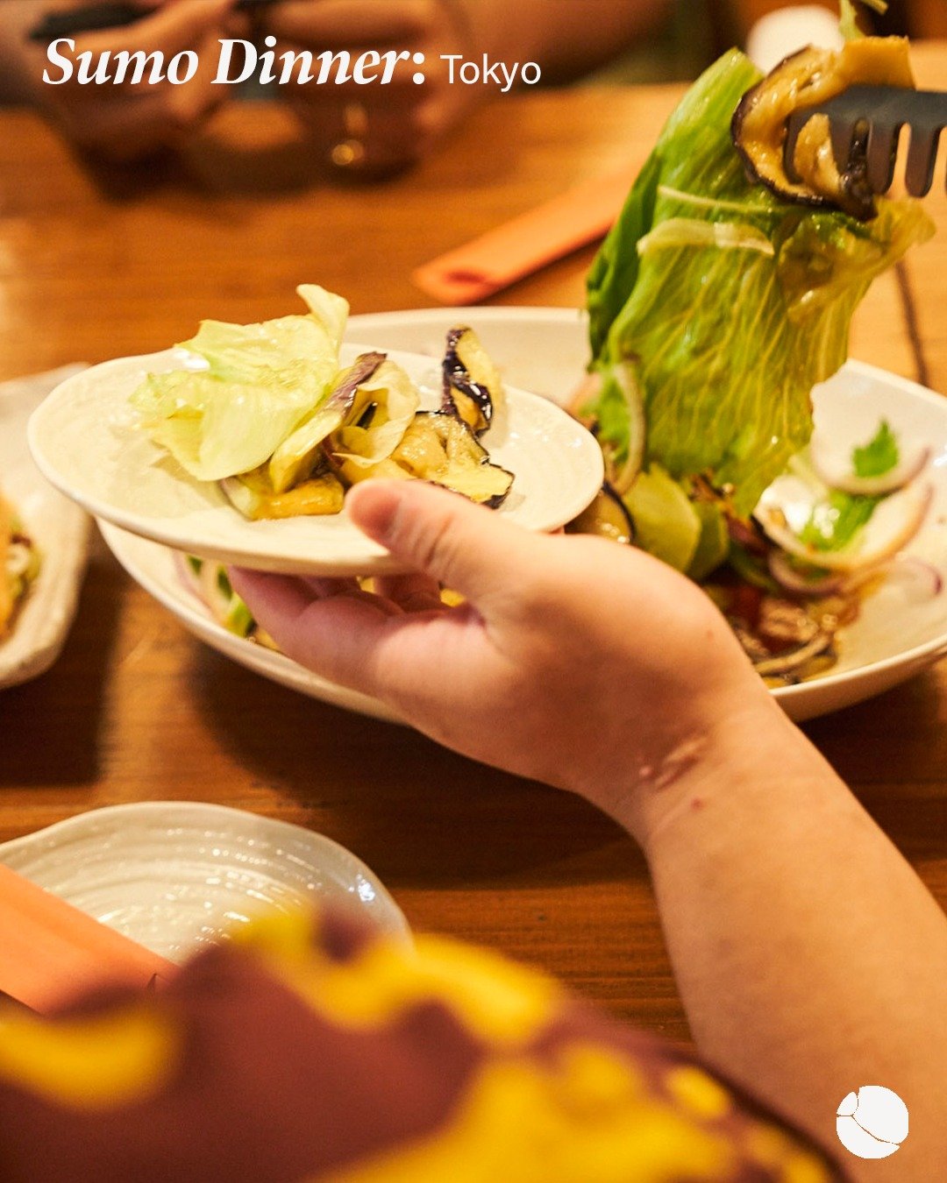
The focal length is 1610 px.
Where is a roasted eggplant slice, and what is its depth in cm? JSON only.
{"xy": [815, 138], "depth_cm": 47.8}
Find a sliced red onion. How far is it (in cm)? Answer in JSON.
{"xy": [868, 541], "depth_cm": 57.5}
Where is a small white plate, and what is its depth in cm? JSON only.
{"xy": [300, 546], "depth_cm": 41.9}
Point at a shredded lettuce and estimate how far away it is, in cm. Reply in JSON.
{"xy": [726, 298], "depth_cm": 50.9}
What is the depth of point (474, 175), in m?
0.859
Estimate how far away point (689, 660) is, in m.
0.381
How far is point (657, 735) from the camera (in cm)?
38.6
